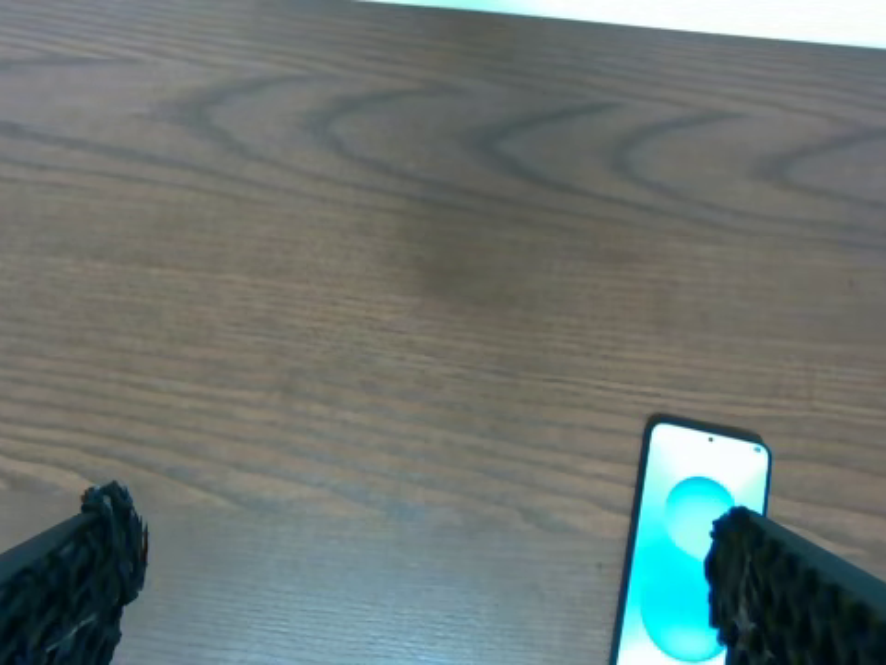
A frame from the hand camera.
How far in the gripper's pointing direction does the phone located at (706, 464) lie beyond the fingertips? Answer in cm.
21.4 centimeters
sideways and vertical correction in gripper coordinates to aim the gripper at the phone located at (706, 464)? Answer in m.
right 0.165 meters / down 0.154 meters
